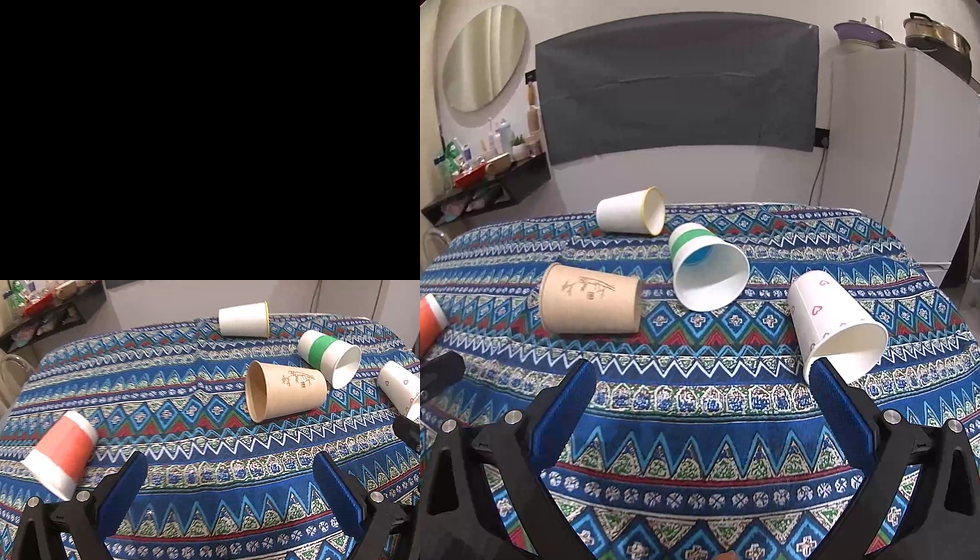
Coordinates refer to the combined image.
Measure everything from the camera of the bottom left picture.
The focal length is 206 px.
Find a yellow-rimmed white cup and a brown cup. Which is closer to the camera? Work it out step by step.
Yellow-rimmed white cup: at (245, 320), depth ≈ 35.5 cm
Brown cup: at (285, 391), depth ≈ 21.2 cm
Compare the depths: 21.2 < 35.5
Answer: brown cup
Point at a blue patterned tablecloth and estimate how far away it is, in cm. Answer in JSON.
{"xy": [196, 385], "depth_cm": 29.0}
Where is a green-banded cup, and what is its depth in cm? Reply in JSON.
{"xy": [328, 357], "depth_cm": 26.8}
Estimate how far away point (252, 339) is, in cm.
38.8
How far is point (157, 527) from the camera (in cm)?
15.8
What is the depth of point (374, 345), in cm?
39.3
